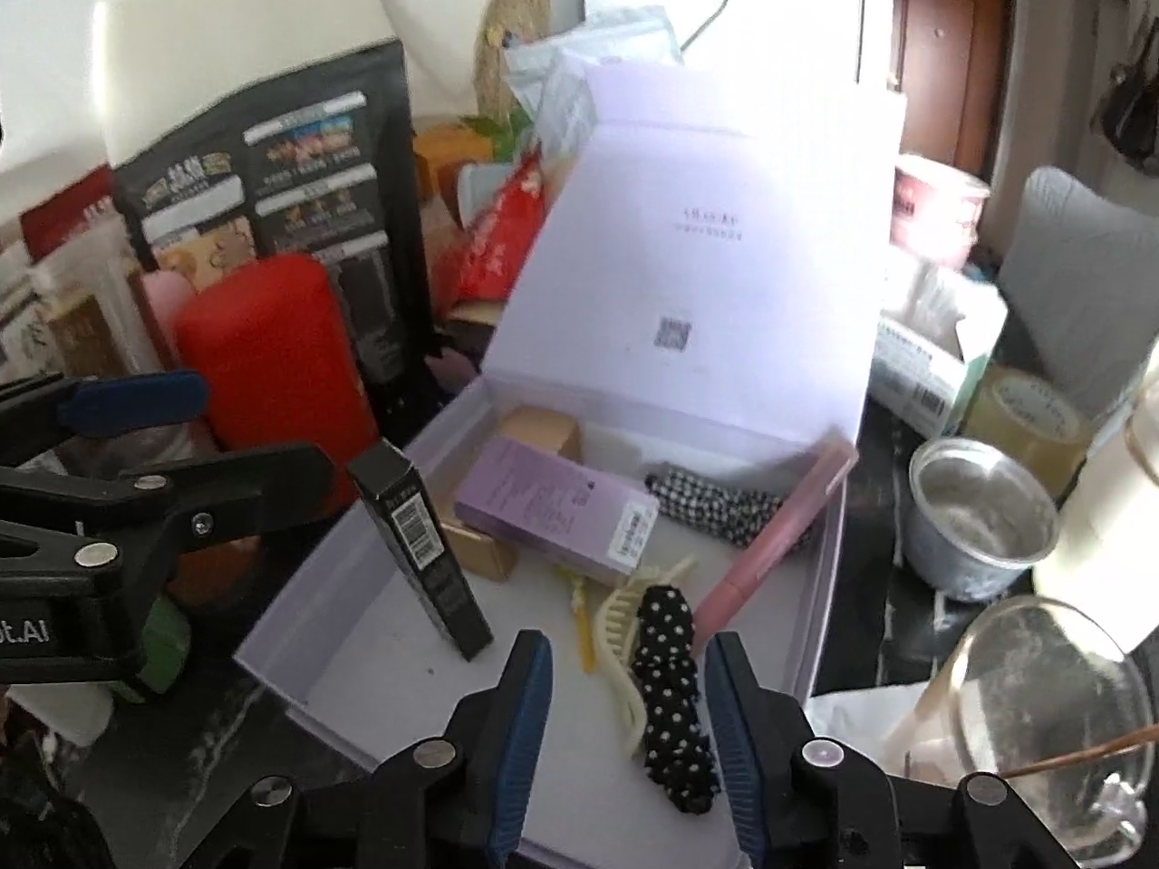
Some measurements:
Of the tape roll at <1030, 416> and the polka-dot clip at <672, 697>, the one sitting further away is the tape roll.
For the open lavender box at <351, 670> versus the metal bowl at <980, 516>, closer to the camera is the open lavender box.
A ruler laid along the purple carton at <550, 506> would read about 9.2 centimeters.
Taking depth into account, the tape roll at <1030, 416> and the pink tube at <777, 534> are 25.5 centimeters apart.
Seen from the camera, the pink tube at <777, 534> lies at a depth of 25.2 centimeters.
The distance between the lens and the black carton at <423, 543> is 19.7 centimeters.
